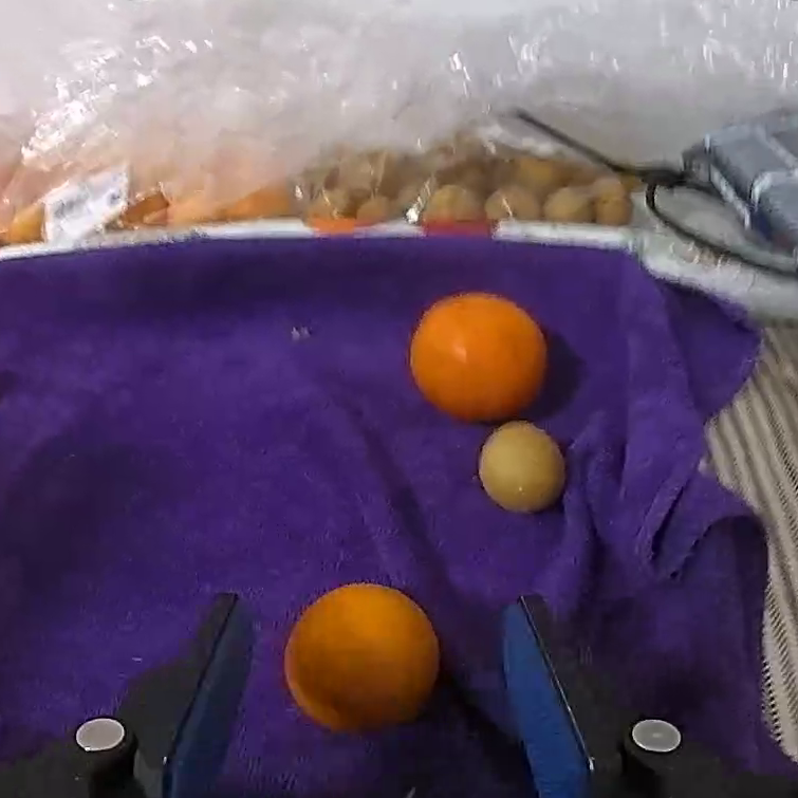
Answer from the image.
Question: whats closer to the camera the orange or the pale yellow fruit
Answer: The orange.

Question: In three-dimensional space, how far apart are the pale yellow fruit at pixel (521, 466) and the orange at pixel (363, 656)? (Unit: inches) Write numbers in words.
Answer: Three inches.

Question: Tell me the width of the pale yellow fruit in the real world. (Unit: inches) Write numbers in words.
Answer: One inch.

